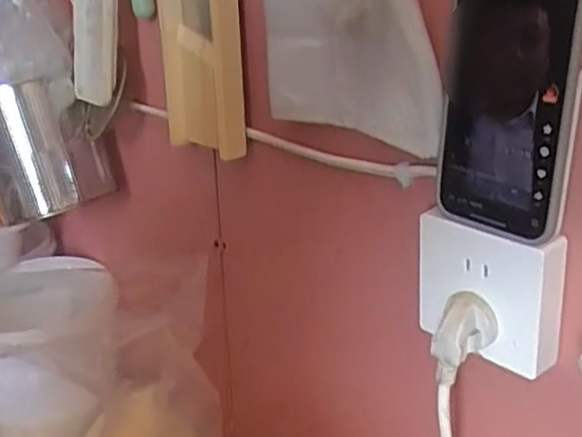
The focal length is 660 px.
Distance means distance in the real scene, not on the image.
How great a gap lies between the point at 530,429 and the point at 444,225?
0.16m

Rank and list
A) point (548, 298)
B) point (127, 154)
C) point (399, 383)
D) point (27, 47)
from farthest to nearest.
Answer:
point (127, 154)
point (27, 47)
point (399, 383)
point (548, 298)

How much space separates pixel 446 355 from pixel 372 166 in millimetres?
153

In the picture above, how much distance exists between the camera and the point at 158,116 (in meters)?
0.72

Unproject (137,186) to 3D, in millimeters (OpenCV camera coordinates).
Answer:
(-199, -42, 852)

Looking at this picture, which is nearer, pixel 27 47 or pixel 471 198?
pixel 471 198

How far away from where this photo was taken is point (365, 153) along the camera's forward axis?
493 millimetres

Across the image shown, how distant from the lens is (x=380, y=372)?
583mm

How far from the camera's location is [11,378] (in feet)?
2.69

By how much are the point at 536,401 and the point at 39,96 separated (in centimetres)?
62.4

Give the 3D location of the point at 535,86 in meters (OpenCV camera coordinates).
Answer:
(0.133, -0.072, 0.360)

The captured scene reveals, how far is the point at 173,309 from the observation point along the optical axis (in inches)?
28.60

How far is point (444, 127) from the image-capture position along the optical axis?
41.8 centimetres

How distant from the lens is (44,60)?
759mm

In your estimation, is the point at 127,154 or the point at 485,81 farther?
the point at 127,154

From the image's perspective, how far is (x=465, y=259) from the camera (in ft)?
1.38

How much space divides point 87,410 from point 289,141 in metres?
0.48

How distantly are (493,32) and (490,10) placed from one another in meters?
0.01

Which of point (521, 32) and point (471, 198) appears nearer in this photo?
point (521, 32)

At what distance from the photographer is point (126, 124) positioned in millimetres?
793

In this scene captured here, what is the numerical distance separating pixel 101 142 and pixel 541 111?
24.75 inches

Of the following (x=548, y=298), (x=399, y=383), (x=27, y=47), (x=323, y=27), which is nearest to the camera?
(x=548, y=298)

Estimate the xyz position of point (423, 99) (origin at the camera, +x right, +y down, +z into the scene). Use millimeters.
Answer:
(83, -75, 414)
